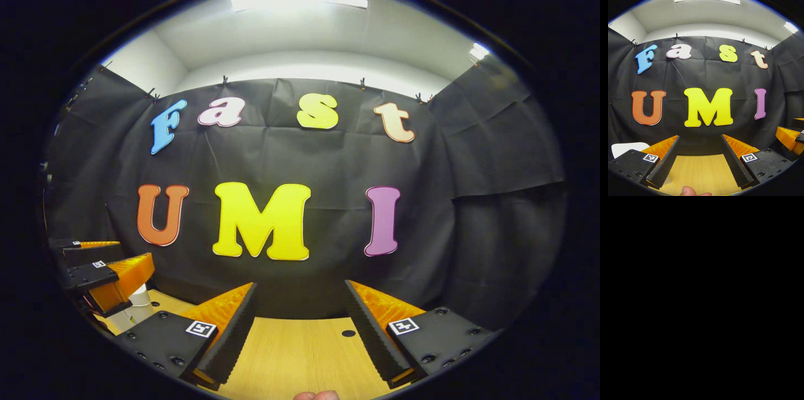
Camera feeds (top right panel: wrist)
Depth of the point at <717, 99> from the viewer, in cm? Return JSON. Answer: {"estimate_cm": 62.1}
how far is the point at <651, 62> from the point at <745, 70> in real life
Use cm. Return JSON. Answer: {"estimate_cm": 87.7}
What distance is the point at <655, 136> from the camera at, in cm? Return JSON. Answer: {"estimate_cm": 51.1}
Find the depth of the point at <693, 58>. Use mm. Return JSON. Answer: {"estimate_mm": 687}
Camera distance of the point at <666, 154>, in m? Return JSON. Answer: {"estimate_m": 0.075}
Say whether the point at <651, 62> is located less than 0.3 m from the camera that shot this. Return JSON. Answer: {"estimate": false}
